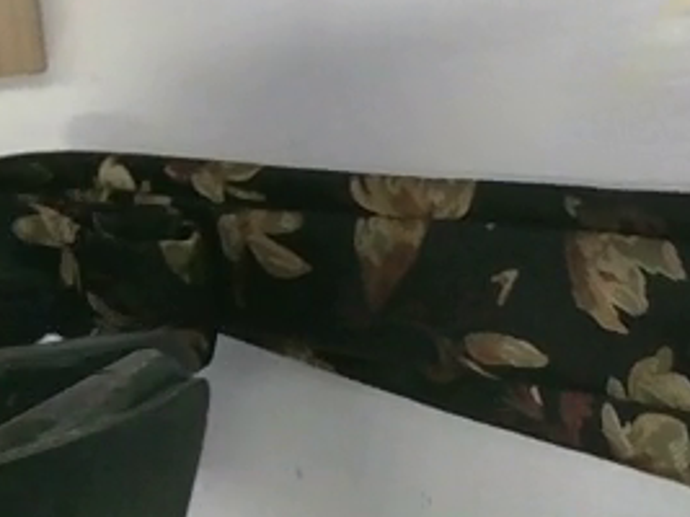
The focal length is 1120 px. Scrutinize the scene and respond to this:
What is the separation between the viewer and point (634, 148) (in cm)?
21.1

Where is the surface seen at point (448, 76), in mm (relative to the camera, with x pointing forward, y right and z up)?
(240, 23, 40)

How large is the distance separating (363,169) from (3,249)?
109mm

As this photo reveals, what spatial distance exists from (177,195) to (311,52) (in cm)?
5.6

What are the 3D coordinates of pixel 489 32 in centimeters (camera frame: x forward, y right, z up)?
(23.0, 3.1, 4.7)

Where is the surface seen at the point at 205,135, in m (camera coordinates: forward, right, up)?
(0.301, -0.036, 0.033)

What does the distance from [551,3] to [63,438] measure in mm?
146

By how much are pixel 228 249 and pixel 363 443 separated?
5.9cm

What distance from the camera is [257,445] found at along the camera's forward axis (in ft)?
1.014

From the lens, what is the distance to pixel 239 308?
29.0 centimetres

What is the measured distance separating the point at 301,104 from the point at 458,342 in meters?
0.075

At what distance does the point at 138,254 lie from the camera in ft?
0.942

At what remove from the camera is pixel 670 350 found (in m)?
0.198

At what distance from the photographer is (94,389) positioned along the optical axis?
0.129 m

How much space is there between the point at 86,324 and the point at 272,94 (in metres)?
0.077

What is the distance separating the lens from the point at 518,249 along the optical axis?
22.0cm

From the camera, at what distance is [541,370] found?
0.725 feet

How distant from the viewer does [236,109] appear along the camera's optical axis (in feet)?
0.952
